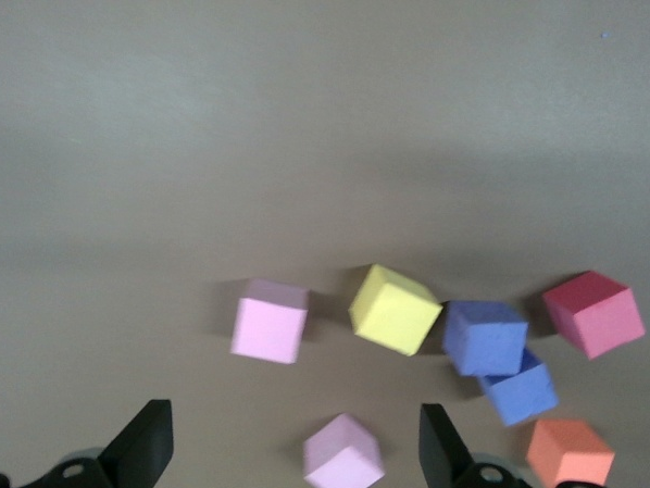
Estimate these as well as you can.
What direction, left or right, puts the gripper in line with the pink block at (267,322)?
That's left.

